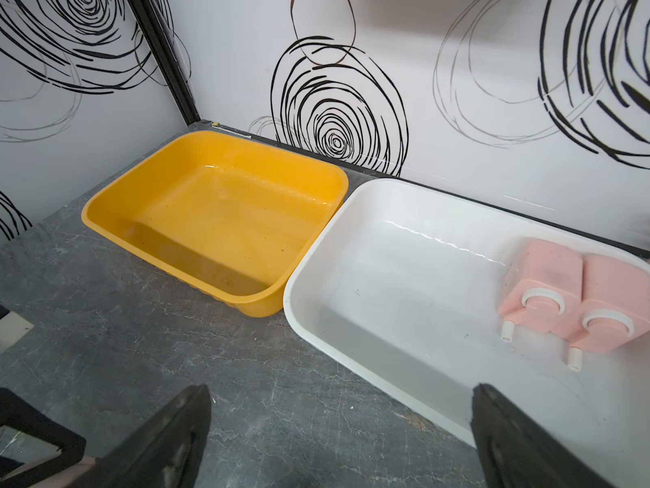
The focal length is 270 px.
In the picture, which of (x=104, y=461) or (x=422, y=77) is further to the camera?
(x=422, y=77)

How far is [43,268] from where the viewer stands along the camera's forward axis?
45.2 cm

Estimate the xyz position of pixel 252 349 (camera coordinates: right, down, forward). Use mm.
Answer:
(-86, 119, 336)

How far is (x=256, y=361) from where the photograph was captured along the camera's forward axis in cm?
32.6

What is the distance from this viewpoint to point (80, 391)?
0.328 metres

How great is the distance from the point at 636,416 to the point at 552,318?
9.6 cm

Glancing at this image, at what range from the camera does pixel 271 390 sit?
0.305 metres

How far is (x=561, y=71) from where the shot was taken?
1.054 ft

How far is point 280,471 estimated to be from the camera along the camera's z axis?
0.854 feet

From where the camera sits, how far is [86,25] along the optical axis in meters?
0.543

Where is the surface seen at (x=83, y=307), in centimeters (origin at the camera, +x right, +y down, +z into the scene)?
(-33.6, 8.2, 40.0)

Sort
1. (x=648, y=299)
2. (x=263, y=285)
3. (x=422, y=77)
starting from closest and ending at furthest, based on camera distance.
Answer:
1. (x=648, y=299)
2. (x=263, y=285)
3. (x=422, y=77)

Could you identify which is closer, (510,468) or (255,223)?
(510,468)

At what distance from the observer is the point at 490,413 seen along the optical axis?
0.270 ft

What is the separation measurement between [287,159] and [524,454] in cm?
44.7

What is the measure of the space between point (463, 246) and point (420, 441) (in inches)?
9.29

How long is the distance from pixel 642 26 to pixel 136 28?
0.844 meters
